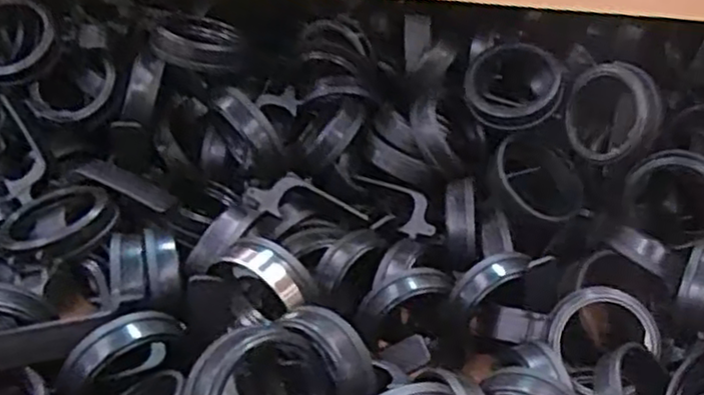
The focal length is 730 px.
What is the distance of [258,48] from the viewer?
616mm

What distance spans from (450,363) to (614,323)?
12.8 cm

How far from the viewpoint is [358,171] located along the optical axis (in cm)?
57.5

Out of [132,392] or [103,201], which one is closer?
[132,392]

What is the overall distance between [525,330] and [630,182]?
13.6cm

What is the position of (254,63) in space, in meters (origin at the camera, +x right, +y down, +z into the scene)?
(-0.077, -0.109, 0.617)

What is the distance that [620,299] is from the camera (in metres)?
0.453

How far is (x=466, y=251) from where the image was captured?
48.8cm

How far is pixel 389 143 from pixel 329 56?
9.9 cm

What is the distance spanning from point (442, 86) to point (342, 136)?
9.0 centimetres

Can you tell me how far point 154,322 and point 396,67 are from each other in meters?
0.274

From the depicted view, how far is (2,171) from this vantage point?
1.837 ft

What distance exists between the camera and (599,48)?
1.917 feet

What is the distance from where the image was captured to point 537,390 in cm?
39.2

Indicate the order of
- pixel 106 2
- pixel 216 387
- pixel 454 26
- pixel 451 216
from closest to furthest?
pixel 216 387 → pixel 451 216 → pixel 454 26 → pixel 106 2

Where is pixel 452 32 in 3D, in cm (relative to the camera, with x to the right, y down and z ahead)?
(8.0, -13.1, 57.9)

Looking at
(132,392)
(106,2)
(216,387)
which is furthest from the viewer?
(106,2)

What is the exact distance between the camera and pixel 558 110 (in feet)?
1.704

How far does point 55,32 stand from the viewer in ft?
1.973

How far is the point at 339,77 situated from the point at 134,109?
15.5 centimetres

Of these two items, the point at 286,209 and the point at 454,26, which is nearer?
the point at 286,209

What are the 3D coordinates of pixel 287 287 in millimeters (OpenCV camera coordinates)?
(-37, 53, 443)
